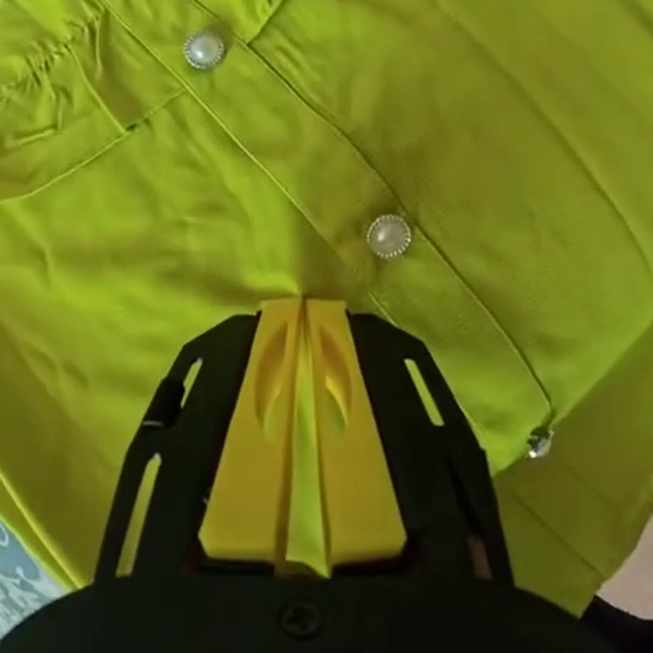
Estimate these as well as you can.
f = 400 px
**Question:** distance from camera to the spot at column 473, row 26?
A) 0.06 m B) 0.12 m C) 0.25 m
**Answer:** B) 0.12 m

**Question:** What's the range from the camera to the spot at column 562, row 102?
A) 0.26 m B) 0.06 m C) 0.12 m D) 0.57 m
**Answer:** C) 0.12 m

**Question:** How far off is the spot at column 427, row 84 from whoever took this picture?
A) 0.12 m B) 0.03 m C) 0.01 m D) 0.06 m
**Answer:** A) 0.12 m

**Question:** Estimate, in the real 3D scene, the distance from the spot at column 474, row 80 to the spot at column 591, row 172.
A) 0.19 m B) 0.36 m C) 0.10 m D) 0.06 m
**Answer:** D) 0.06 m

**Question:** Camera distance of the spot at column 591, row 139?
A) 0.07 m B) 0.04 m C) 0.22 m D) 0.12 m
**Answer:** D) 0.12 m

